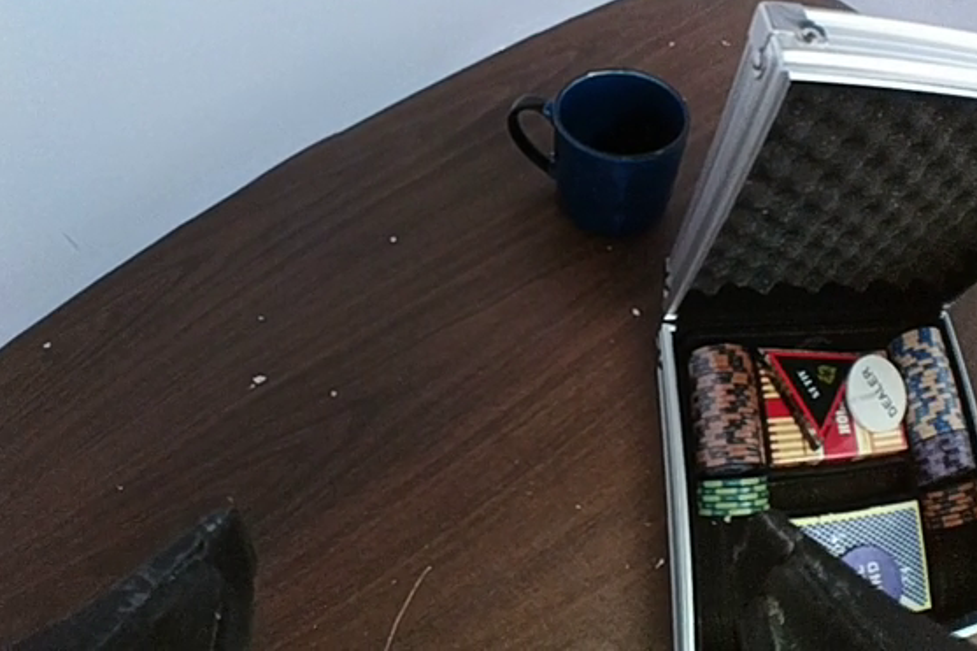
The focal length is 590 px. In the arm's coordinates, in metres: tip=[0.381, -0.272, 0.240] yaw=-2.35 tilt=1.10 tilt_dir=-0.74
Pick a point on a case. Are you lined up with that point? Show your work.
Case: pixel (865, 186)
Spot straight below the gripper: (526, 619)
Offset right in the picture ≈ 0.160 m
Offset up in the picture ≈ 0.148 m
Picture right, in the arm's axes = (cos(yaw), sin(yaw)) = (cos(-2.35), sin(-2.35)) = (-0.703, -0.711)
Picture up, in the arm's axes = (-sin(yaw), cos(yaw)) = (0.711, -0.703)
Move = offset right * picture right + offset up * picture up = 0.160 * (-0.703, -0.711) + 0.148 * (0.711, -0.703) = (-0.007, -0.218) m
Target = tip + move = (0.381, -0.272) + (-0.007, -0.218) = (0.374, -0.490) m
Length of the move = sqrt((-0.007)^2 + (-0.218)^2) = 0.218 m
Lined up (within 0.02 m)? 0.218 >= 0.02, so no
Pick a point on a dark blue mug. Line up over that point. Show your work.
Dark blue mug: pixel (620, 120)
Spot straight below the gripper: (526, 619)
Offset right in the picture ≈ 0.075 m
Offset up in the picture ≈ 0.311 m
Picture right, in the arm's axes = (cos(yaw), sin(yaw)) = (cos(-2.35), sin(-2.35)) = (-0.703, -0.711)
Picture up, in the arm's axes = (-sin(yaw), cos(yaw)) = (0.711, -0.703)
Move = offset right * picture right + offset up * picture up = 0.075 * (-0.703, -0.711) + 0.311 * (0.711, -0.703) = (0.168, -0.272) m
Target = tip + move = (0.381, -0.272) + (0.168, -0.272) = (0.549, -0.544) m
Length of the move = sqrt(0.168^2 + (-0.272)^2) = 0.320 m
Lined up already (within 0.02 m)? 0.320 >= 0.02, so no
